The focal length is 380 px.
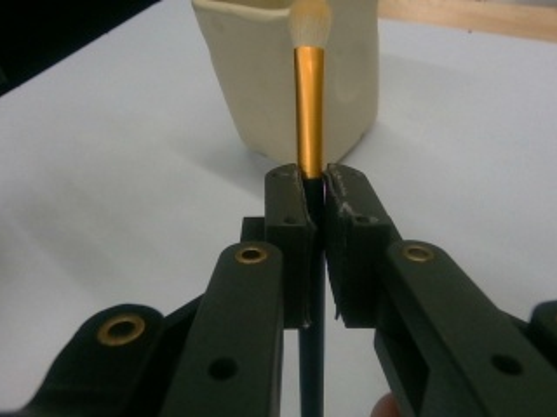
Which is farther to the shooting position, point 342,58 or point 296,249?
point 342,58

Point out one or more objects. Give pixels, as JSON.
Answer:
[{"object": "cup", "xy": [291, 79]}]

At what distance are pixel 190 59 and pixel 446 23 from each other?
0.860 ft

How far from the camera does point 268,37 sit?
17.6cm

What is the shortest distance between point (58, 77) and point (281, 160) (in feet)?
1.072

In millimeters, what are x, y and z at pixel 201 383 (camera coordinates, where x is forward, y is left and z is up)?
(46, 9, -21)

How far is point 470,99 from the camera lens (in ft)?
0.883

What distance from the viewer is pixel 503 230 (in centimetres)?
19.9

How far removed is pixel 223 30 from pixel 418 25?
23.5 cm

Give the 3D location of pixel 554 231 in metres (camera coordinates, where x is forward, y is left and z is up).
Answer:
(0.192, -0.143, -0.012)

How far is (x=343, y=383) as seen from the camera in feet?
0.552

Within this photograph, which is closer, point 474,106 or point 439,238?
point 439,238

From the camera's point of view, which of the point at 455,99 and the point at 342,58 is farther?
the point at 455,99

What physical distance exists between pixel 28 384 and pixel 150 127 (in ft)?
0.679

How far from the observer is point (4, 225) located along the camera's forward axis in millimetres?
285

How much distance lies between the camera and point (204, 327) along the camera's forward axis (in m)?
0.055

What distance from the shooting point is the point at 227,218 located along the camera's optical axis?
24.4cm

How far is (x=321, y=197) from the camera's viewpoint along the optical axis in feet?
0.311
